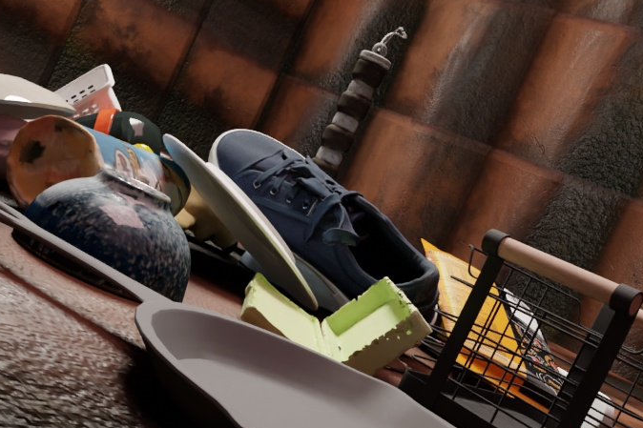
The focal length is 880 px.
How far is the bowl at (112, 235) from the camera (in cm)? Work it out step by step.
Opposite edges: (27, 205), (189, 278)
Physical span ≈ 11.1 cm
Span in pixels = √((189 - 27)² + (278 - 205)²) = 178 px
Distance from the camera = focal length × physical span / span in pixels = 880 × 11.1 / 178 = 54.9 cm
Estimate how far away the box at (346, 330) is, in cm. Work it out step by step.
Opposite edges: (256, 274), (417, 344)
Physical span ≈ 12.4 cm
Span in pixels = √((417 - 256)² + (344 - 274)²) = 176 px
Distance from the camera = focal length × physical span / span in pixels = 880 × 12.4 / 176 = 62.0 cm
